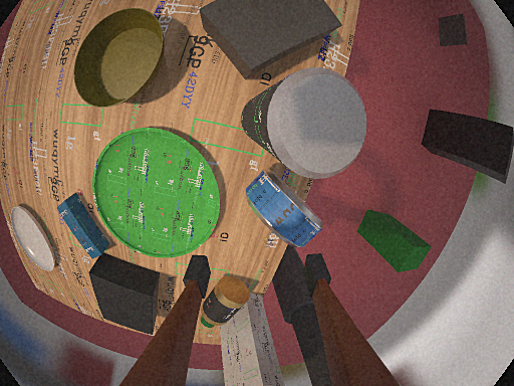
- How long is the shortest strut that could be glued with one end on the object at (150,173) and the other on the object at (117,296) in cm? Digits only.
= 4
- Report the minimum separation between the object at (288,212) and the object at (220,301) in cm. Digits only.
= 12
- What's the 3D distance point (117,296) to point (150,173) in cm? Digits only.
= 19
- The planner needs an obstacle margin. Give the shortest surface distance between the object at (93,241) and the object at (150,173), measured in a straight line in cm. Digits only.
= 3
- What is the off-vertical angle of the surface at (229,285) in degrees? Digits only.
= 0
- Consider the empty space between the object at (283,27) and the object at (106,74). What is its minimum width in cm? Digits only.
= 4
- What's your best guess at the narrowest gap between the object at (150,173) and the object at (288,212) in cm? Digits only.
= 3
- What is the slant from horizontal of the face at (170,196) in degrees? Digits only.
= 0
